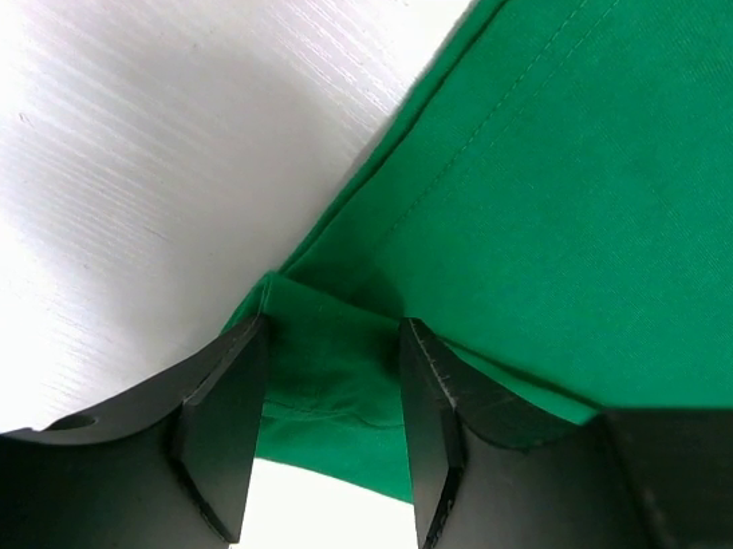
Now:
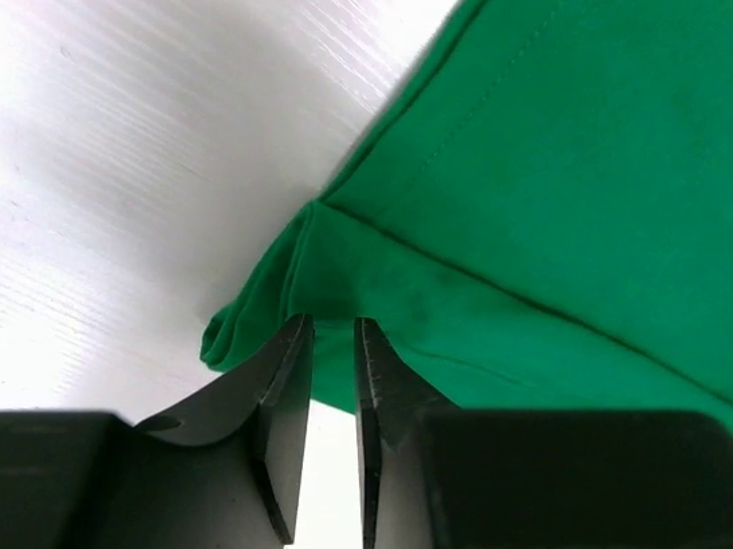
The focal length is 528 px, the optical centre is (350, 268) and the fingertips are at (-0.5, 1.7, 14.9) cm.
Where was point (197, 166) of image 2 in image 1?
[160, 228]
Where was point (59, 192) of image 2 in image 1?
[19, 252]
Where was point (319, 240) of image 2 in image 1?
[280, 303]
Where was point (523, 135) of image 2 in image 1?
[489, 200]
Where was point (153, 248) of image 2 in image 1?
[115, 308]
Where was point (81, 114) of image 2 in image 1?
[39, 177]
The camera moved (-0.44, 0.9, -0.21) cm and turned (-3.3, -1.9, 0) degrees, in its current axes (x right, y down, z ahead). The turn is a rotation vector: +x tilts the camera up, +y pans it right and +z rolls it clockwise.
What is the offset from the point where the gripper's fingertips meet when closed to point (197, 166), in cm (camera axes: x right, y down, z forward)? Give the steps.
In image 1: (160, 228)
Lens distortion: small
With the camera's turn undone = (160, 228) rotated by (3.3, 1.9, 0) degrees = (178, 198)
Shift in y = 198 - 166 = 32 px
Pixels from centre = 198 - 268 = -70 px
Depth = (focal length × move down - pixels from centre × move ahead) / shift = (528 × 0.9 - (-70) × (-0.21)) / 32 = (475.2 - 14.7) / 32 = 460.5 / 32 = 14.4 cm
Right of the camera = (x - centre x) × depth / focal length = (197 - 350) × 14.4 / 528 = -4.2 cm
Down from the camera = (y - centre y) × depth / focal length = (166 - 268) × 14.4 / 528 = -2.8 cm
From the fingertips = (right, down, depth) - fingertips = (-4.2, -2.8, 14.4) - (-0.5, 1.7, 14.9) = (-3.7, -4.5, -0.5) cm
Would the fingertips close on that exact spot? no
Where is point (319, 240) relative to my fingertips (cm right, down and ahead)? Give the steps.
In image 1: (280, 303)
Lens distortion: small
With the camera's turn undone = (280, 303) rotated by (3.3, 1.9, 0) degrees = (298, 272)
Shift in y = 272 - 240 = 32 px
Pixels from centre = 272 - 268 = 4 px
Depth = (focal length × move down - pixels from centre × move ahead) / shift = (528 × 0.9 - 4 × (-0.21)) / 32 = (475.2 - (-0.84)) / 32 = 476.04 / 32 = 14.9 cm
Right of the camera = (x - centre x) × depth / focal length = (319 - 350) × 14.9 / 528 = -0.9 cm
Down from the camera = (y - centre y) × depth / focal length = (240 - 268) × 14.9 / 528 = -0.8 cm
From the fingertips = (right, down, depth) - fingertips = (-0.9, -0.8, 14.9) - (-0.5, 1.7, 14.9) = (-0.4, -2.5, 0.0) cm
Would the fingertips close on that exact spot? no
